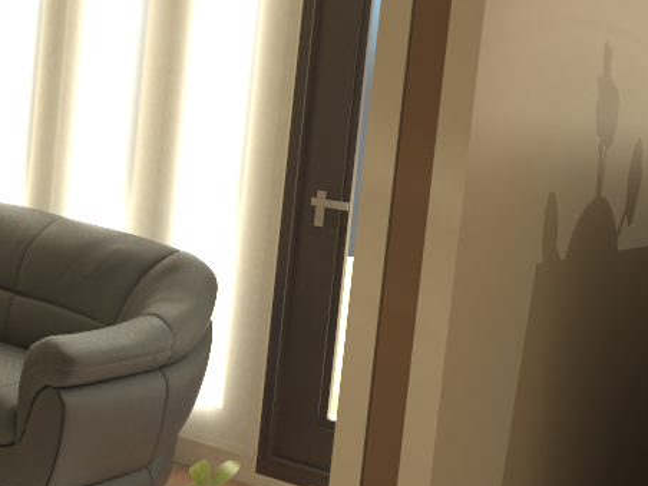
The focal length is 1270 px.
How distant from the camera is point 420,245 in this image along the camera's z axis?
124cm

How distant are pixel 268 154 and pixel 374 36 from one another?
58 cm

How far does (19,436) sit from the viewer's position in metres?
4.03

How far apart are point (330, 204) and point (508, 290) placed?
325cm

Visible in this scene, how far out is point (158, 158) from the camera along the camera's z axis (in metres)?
4.98

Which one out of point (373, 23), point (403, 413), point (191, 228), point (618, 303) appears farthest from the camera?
point (191, 228)

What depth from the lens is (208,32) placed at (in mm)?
4827

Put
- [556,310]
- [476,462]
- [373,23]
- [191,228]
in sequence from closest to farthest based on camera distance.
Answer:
[476,462] < [556,310] < [373,23] < [191,228]

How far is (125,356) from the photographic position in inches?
163

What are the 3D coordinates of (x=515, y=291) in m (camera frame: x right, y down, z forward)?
(0.20, 0.05, 1.37)

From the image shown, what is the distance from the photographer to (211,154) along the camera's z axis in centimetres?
485

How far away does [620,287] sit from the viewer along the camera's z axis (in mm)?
1680

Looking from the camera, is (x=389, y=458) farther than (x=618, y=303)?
No

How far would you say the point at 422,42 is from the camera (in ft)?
4.05

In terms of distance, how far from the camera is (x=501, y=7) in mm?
1231

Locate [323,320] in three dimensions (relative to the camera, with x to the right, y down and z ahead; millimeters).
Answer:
(-5, 283, 4679)

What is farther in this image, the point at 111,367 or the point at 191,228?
the point at 191,228

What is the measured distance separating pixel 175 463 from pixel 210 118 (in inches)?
53.6

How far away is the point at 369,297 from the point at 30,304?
3.68 meters

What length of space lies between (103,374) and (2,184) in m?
1.66

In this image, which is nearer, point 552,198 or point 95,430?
point 552,198

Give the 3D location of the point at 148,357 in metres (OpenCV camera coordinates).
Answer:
(-0.59, 0.39, 4.25)

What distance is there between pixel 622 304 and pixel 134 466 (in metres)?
2.93
